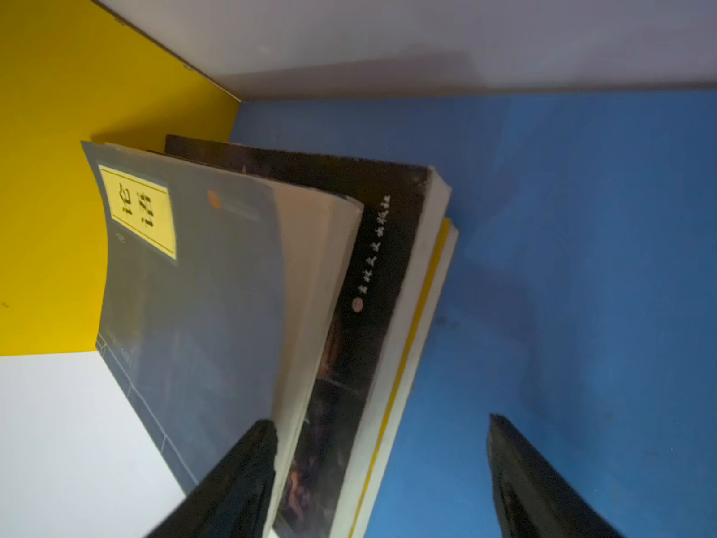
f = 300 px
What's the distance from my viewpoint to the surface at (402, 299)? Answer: around 4.0 inches
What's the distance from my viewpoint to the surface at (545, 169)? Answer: around 4.2 inches
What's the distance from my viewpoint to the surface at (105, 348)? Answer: around 8.4 inches
